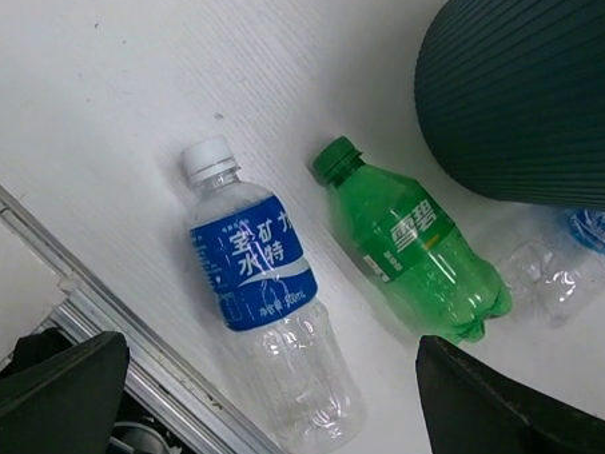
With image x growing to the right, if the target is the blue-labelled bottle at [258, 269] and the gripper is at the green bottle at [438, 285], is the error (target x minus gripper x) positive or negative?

negative

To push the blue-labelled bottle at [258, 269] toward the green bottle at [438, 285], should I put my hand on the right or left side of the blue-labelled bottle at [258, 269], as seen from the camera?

left

